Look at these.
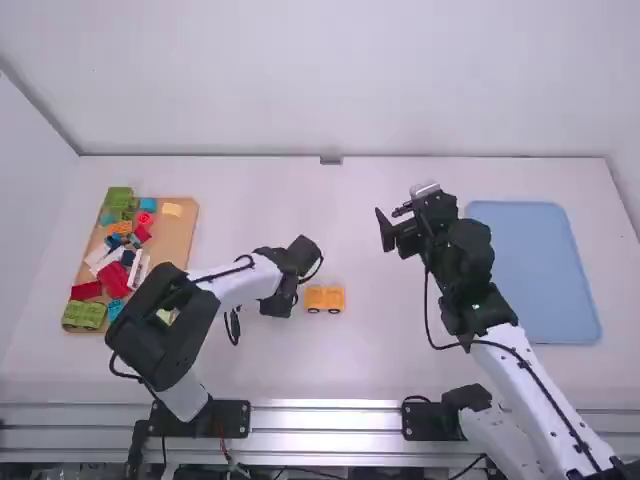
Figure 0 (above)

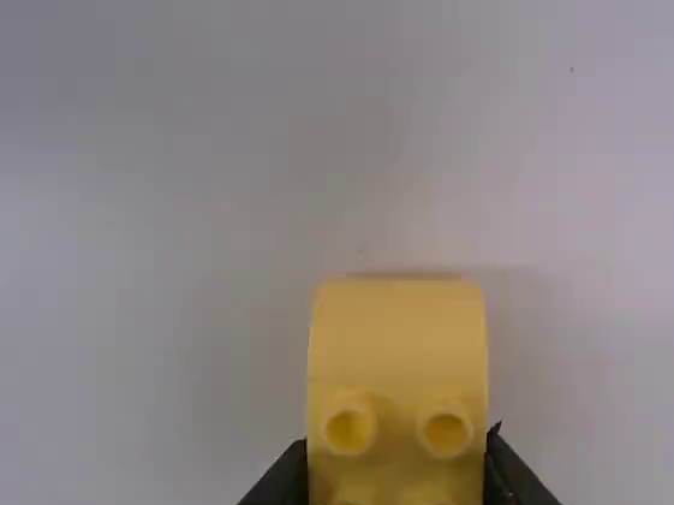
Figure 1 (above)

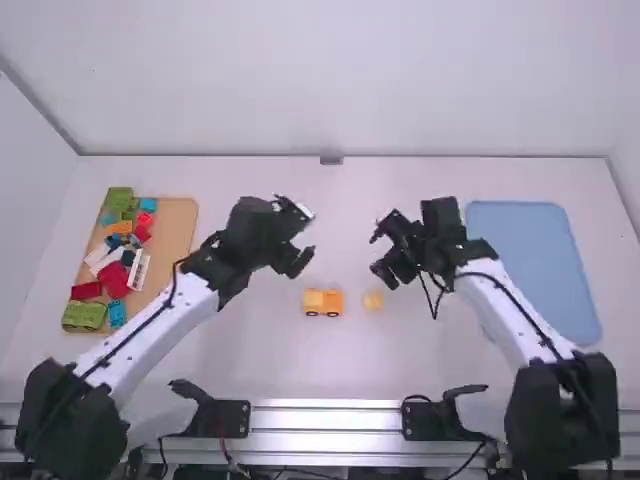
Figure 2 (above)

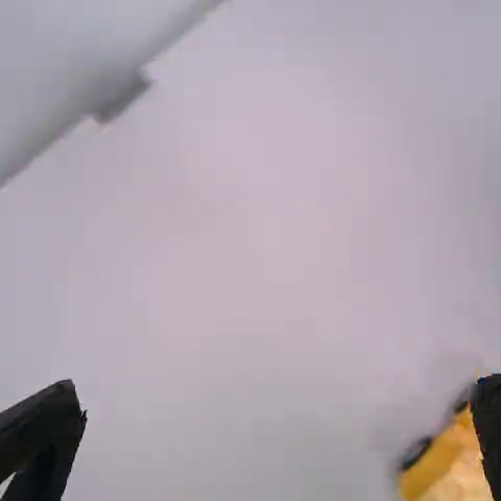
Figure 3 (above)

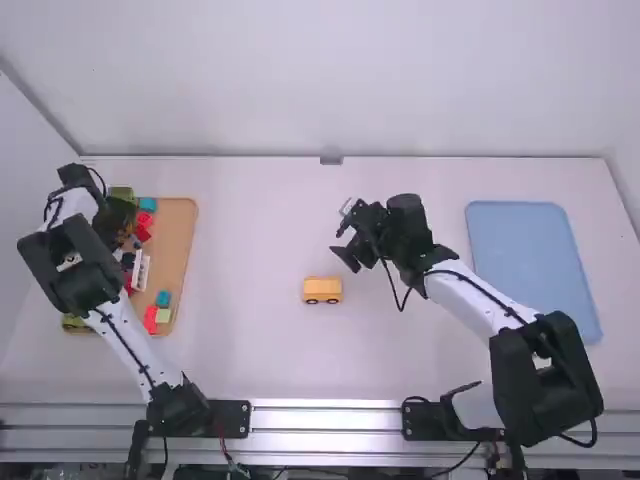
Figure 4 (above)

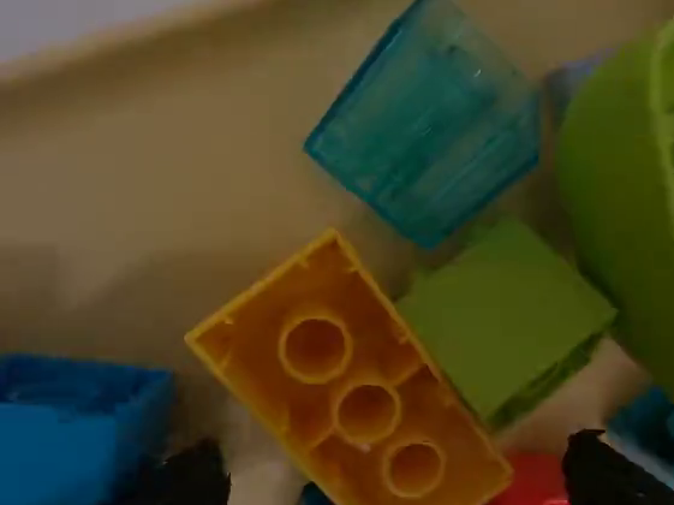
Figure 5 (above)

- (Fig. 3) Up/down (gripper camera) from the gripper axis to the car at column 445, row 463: down
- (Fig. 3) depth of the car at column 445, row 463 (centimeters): 22.1
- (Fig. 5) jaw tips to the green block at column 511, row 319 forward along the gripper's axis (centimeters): 1.1
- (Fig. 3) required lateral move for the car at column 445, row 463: right
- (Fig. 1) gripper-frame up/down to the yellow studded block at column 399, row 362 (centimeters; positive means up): 2.5
